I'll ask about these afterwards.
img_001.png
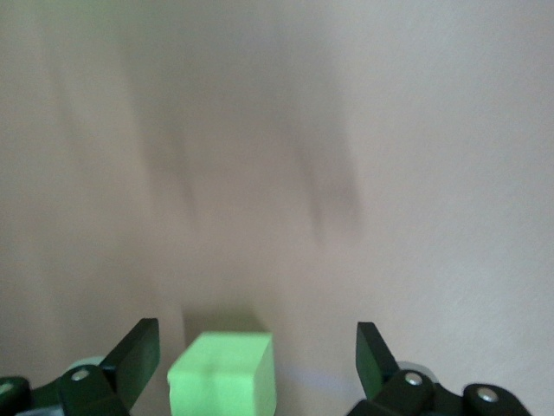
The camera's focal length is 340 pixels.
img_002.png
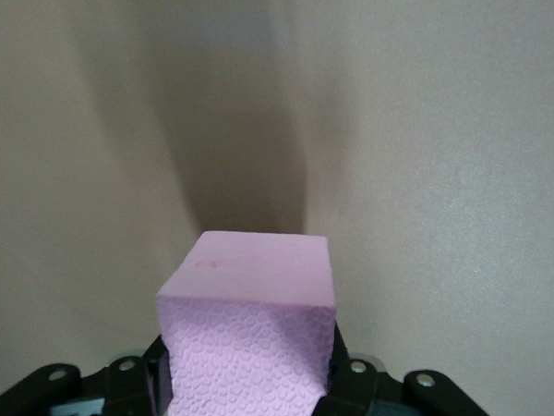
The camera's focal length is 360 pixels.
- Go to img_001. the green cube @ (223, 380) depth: 21.0 cm.
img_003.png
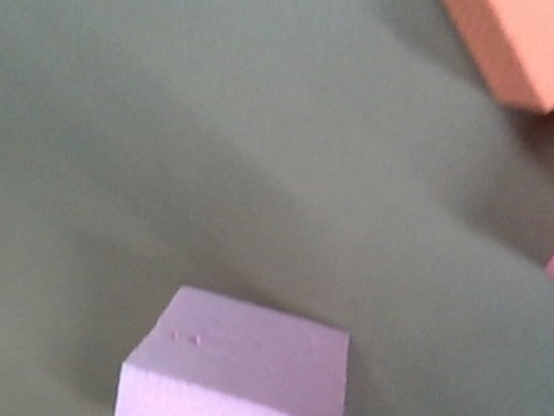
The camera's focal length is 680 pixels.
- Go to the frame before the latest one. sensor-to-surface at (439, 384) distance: 10.3 cm.
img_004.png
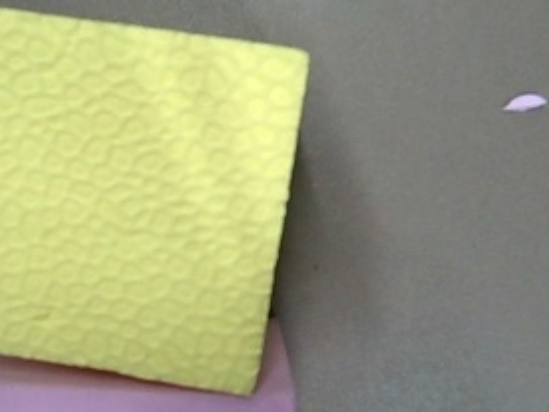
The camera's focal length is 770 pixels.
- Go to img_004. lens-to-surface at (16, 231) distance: 13.0 cm.
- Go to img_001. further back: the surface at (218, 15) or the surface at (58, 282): The surface at (58, 282).
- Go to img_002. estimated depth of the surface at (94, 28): 19.5 cm.
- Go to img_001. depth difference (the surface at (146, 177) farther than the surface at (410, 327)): 3.9 cm.
